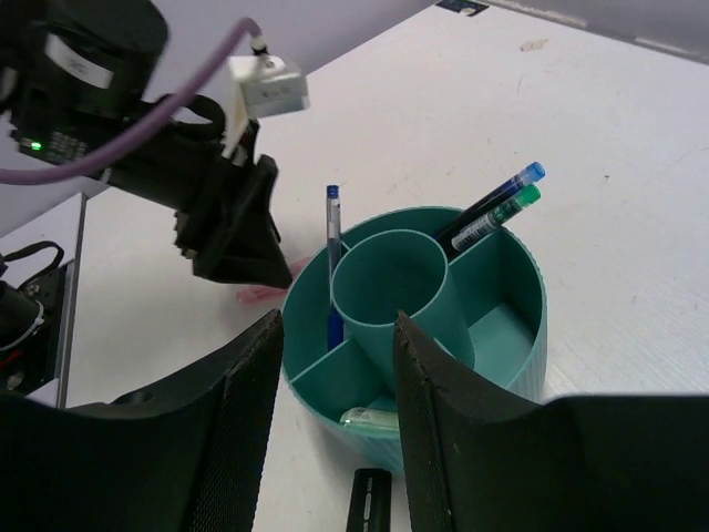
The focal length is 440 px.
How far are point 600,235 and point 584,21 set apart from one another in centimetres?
37.9

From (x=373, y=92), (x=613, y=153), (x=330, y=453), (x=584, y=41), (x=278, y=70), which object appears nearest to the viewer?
(x=278, y=70)

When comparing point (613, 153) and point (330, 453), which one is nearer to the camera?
point (330, 453)

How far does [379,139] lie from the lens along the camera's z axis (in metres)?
0.525

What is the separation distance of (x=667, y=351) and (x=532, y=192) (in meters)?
0.140

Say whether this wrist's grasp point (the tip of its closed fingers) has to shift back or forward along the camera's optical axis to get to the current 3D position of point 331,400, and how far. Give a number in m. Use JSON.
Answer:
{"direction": "forward", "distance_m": 0.105}

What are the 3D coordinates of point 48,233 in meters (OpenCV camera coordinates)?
(-0.476, -0.061, 0.665)

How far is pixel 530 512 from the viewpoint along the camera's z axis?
41 millimetres

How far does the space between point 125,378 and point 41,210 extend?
473 mm

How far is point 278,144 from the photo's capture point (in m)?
0.602

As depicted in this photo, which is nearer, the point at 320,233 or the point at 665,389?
the point at 665,389

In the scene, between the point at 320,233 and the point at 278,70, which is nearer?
the point at 278,70

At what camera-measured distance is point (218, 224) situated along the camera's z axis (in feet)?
1.002

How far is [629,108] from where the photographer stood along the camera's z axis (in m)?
0.413

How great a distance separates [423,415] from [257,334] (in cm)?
5.7

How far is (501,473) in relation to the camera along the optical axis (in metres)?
0.048

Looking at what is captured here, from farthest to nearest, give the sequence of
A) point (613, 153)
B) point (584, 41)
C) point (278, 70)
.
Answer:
point (584, 41) → point (613, 153) → point (278, 70)

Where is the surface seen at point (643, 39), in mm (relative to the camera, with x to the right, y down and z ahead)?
(332, -269, 495)

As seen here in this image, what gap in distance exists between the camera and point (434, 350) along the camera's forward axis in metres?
0.108

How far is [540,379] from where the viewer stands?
226 mm

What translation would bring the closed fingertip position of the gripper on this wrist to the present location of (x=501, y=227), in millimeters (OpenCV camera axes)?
(91, -42, 101)

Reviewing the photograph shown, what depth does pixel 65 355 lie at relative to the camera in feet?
1.526

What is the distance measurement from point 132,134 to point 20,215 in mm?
613

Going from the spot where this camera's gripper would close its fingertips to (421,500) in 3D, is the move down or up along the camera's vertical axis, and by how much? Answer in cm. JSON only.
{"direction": "down", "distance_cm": 2.7}

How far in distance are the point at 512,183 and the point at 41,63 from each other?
0.261 metres

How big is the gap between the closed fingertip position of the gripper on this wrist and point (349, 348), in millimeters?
92

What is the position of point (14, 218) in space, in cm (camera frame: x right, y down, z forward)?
(-55.9, -8.8, 70.6)
